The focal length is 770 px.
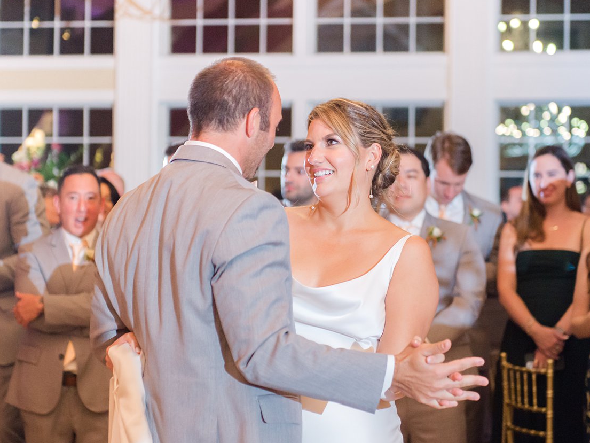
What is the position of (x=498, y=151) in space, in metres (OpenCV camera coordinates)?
(1.81, -0.62, 6.78)

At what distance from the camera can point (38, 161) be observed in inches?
281

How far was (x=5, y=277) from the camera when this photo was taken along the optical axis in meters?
4.57

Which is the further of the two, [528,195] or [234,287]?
[528,195]

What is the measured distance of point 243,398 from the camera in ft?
6.08

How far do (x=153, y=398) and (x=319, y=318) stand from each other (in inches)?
27.1

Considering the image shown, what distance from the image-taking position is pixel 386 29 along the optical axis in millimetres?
7007

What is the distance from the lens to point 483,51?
6.64 meters

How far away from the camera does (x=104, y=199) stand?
15.0ft

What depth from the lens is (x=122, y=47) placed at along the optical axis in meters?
6.99

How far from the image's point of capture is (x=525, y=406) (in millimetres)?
3738

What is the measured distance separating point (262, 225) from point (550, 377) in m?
2.36

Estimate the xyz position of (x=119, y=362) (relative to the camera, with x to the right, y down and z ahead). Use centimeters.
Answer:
(-44, 35, 192)

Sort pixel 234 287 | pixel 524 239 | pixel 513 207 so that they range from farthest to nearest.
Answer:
pixel 513 207
pixel 524 239
pixel 234 287

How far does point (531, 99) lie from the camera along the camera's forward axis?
21.8 feet

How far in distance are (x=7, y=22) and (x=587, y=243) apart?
562cm

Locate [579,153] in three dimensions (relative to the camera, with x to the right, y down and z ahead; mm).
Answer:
(2523, -601, 6758)

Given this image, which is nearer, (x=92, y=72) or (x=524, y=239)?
(x=524, y=239)

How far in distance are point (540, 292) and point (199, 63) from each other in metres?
3.95

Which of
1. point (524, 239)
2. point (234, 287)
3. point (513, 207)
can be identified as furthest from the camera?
point (513, 207)

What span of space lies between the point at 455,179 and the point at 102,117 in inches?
148

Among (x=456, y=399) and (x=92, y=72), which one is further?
(x=92, y=72)

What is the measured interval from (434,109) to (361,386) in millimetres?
5393
